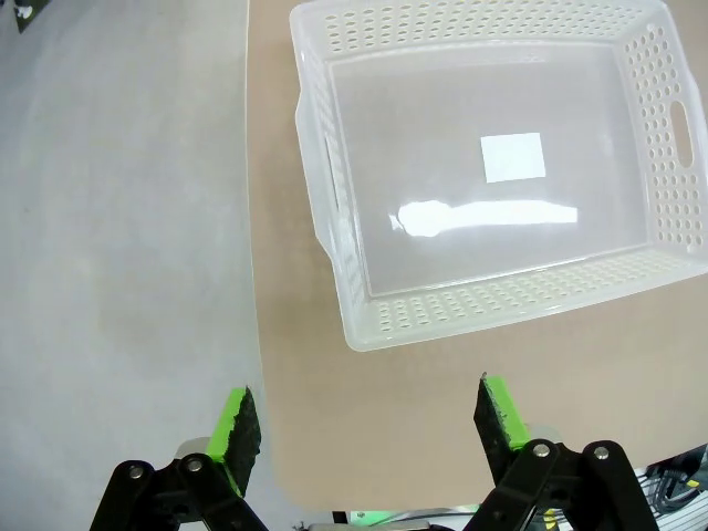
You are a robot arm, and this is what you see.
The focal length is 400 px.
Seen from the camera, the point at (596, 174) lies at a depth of 28.3 centimetres.
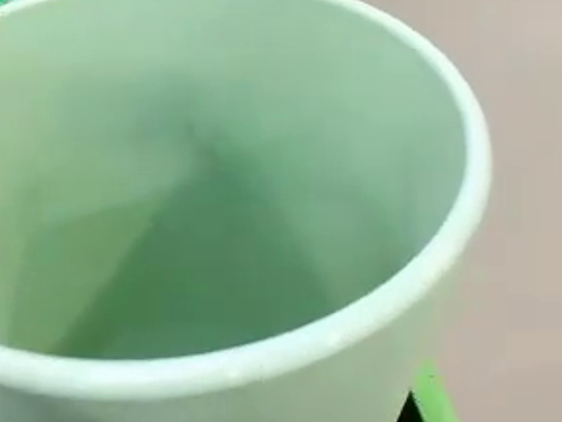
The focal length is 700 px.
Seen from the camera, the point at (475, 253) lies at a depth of 27.4 centimetres.
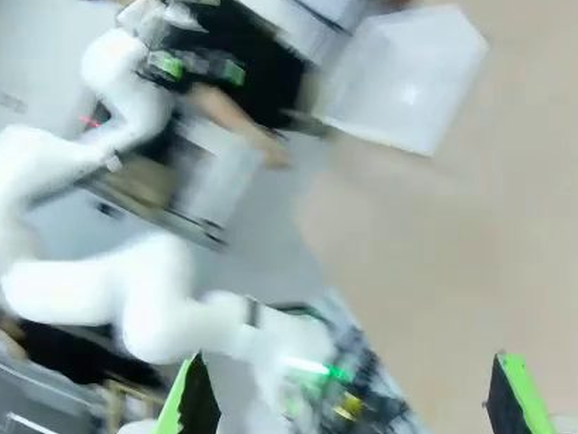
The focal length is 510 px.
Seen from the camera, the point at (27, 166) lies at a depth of 81.4 centimetres.
